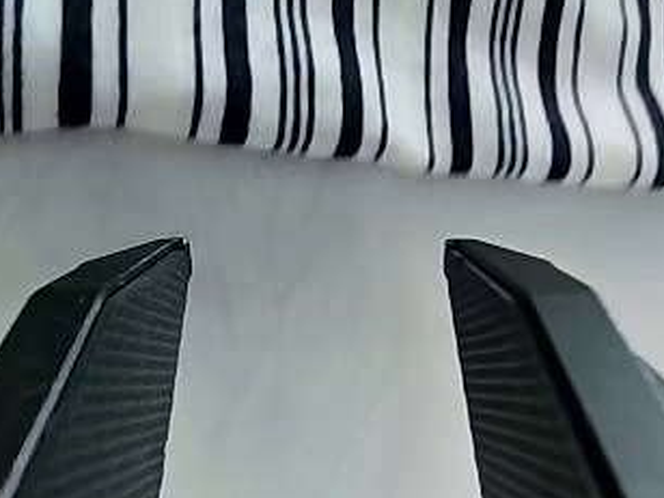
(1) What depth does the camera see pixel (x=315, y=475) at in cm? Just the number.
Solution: 13.0
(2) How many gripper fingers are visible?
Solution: Two gripper fingers are visible.
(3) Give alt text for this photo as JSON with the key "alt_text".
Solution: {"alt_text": "A gripper's open black jaws over a pale surface, with black-and-white striped fabric along the top."}
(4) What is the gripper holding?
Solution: The gripper isn't holding anything.
